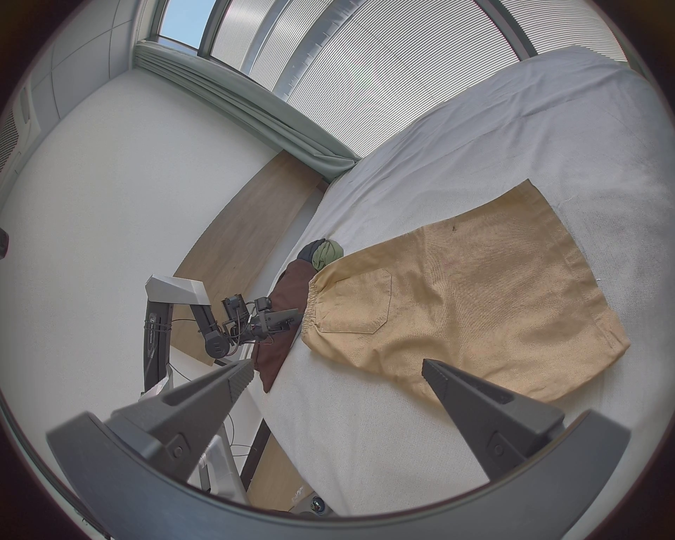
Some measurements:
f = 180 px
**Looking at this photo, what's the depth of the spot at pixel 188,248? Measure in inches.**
32.2 inches

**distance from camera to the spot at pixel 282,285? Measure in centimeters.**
61.8 centimeters

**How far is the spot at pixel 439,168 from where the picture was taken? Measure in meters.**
0.386 meters

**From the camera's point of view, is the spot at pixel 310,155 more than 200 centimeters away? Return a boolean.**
False

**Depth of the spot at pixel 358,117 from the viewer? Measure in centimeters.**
96.8 centimeters

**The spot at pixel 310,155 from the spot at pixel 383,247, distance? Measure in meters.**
1.179 meters

